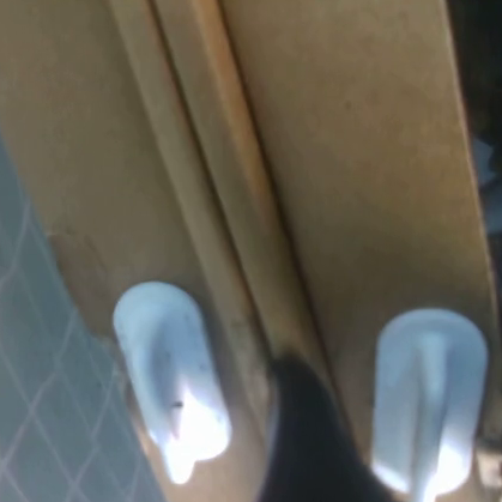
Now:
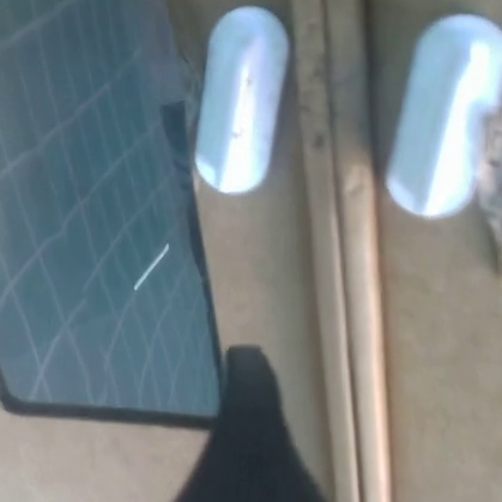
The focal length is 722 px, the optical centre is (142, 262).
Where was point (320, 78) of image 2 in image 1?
[251, 343]
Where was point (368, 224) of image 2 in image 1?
hidden
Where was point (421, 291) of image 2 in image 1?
out of view
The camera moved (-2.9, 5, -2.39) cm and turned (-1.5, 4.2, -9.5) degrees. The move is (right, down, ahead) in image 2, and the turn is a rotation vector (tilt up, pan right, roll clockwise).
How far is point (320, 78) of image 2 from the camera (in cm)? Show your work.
Same point in image 1: (251, 343)
Lens distortion: small
Without the rotation = (251, 343) rotated by (1.5, -4.2, 9.5) degrees = (184, 336)
Parallax in y = 336 − 78 = 258 px
Pixels from centre = 336 − 262 = 74 px
Depth = (focal length × move down − pixels from centre × move ahead) / parallax = (722 × 5 − 74 × (-2.39)) / 258 = (3610 − (-176.86)) / 258 = 3786.86 / 258 = 14.7 cm
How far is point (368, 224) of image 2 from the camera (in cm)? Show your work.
Same point in image 1: hidden, so can't triangulate
Estimated depth ≈ 16.0 cm
